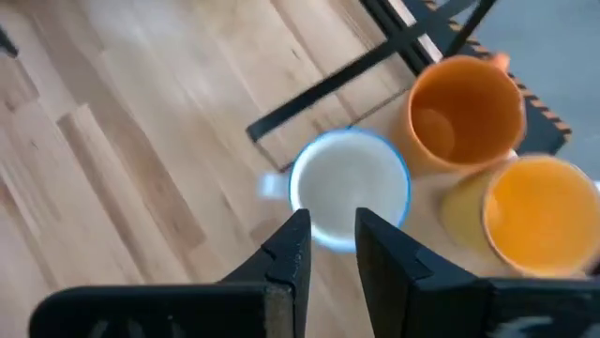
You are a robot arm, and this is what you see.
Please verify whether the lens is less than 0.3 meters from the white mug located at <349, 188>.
yes
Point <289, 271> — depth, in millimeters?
about 63 millimeters
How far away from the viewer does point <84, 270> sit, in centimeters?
about 35.5 centimeters
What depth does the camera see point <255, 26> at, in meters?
about 0.386 meters
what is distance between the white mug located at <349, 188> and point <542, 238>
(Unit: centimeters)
about 16.1 centimeters
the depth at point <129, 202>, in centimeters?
about 36.4 centimeters
